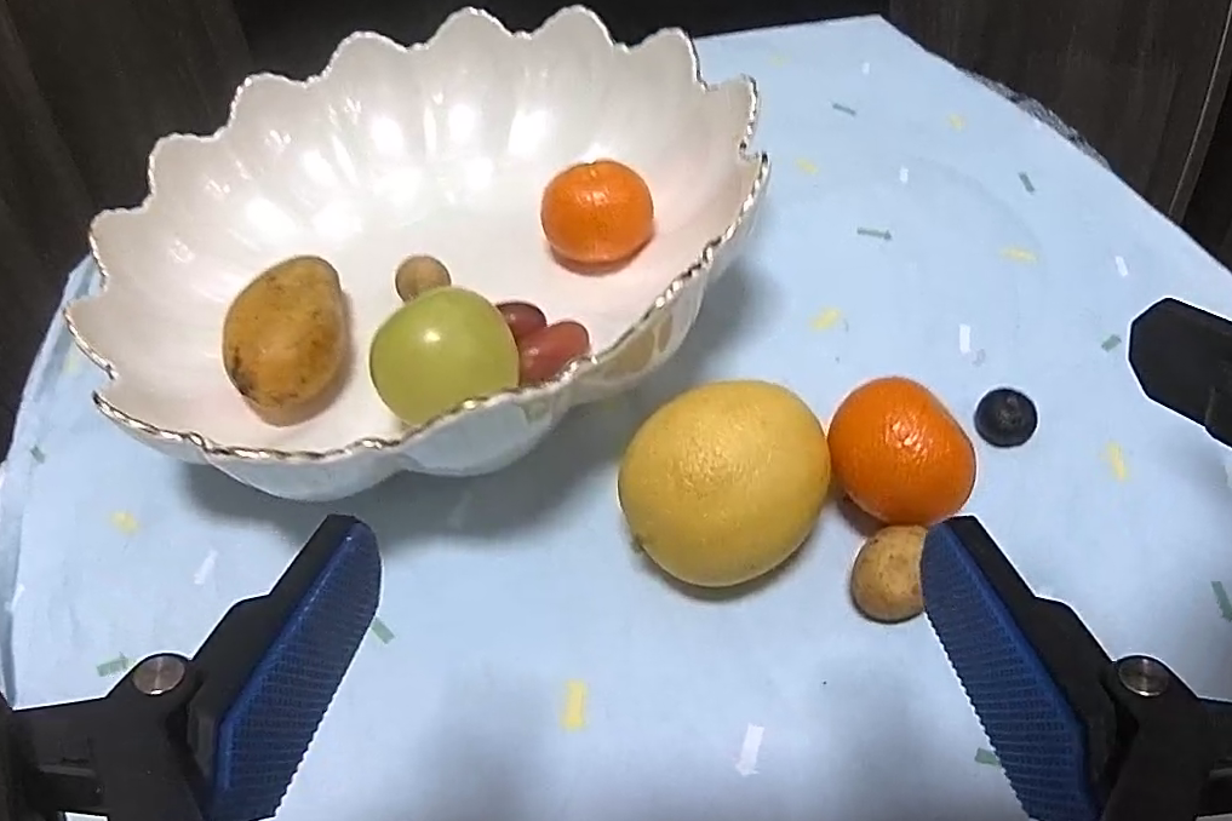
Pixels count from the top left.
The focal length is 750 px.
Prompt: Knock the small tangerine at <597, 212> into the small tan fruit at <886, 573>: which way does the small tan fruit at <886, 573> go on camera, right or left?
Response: Right

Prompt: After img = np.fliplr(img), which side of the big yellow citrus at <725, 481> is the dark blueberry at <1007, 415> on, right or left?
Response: Left

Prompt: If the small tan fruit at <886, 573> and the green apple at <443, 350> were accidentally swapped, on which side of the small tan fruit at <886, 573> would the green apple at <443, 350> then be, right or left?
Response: Right

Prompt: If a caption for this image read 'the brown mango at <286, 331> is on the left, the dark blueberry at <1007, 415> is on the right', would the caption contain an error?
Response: No

